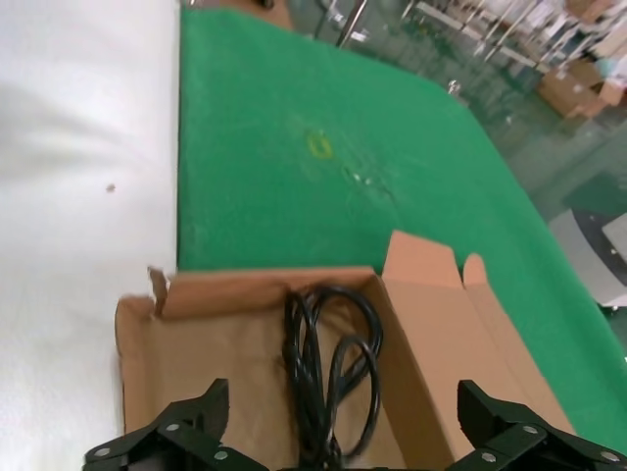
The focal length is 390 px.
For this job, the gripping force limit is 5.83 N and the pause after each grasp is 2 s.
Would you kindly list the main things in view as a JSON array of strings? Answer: ["open cardboard box", "black cable", "green surface", "white surface", "black gripper fingers"]
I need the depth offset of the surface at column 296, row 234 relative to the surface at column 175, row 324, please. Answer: Around 11.4 cm
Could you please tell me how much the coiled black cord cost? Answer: I'm sorry, but the photo can't tell me what the cord cost.
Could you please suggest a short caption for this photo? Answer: Gripper above an open box
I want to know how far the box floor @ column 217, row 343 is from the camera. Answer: Around 28.9 cm
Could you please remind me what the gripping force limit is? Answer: 5.83 N
